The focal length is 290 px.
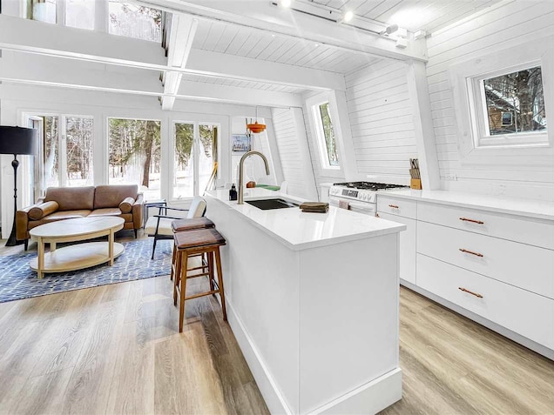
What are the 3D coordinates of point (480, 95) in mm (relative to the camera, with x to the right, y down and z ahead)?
(1886, -1042, 2702)

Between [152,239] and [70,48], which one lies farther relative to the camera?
[152,239]

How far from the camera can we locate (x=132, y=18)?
3.47m

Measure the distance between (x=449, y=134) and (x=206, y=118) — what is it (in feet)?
14.9

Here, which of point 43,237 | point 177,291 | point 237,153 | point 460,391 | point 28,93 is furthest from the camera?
point 237,153

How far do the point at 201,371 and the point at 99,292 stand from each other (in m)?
1.71

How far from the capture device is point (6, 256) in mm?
3873

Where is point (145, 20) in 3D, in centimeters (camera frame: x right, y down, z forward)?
(-154, -218, 338)

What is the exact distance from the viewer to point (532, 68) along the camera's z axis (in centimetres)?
228

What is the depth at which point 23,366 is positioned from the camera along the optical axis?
71.3 inches

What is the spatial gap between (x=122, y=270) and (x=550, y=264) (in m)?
3.92

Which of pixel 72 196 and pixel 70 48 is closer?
pixel 70 48

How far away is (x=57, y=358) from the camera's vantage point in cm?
189

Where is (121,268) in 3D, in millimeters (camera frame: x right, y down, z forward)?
(-1881, 738, 3505)

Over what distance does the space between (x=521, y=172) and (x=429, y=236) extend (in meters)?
0.88

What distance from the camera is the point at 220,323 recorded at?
233cm

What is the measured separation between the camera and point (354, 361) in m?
1.42

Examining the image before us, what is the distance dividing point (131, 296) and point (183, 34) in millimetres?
2394

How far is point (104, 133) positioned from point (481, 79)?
5652mm

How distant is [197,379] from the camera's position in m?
1.70

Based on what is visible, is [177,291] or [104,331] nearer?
[104,331]

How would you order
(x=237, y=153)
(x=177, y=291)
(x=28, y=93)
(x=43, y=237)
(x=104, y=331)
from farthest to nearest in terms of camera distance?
1. (x=237, y=153)
2. (x=28, y=93)
3. (x=43, y=237)
4. (x=177, y=291)
5. (x=104, y=331)

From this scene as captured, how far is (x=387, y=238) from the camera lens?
1480 millimetres
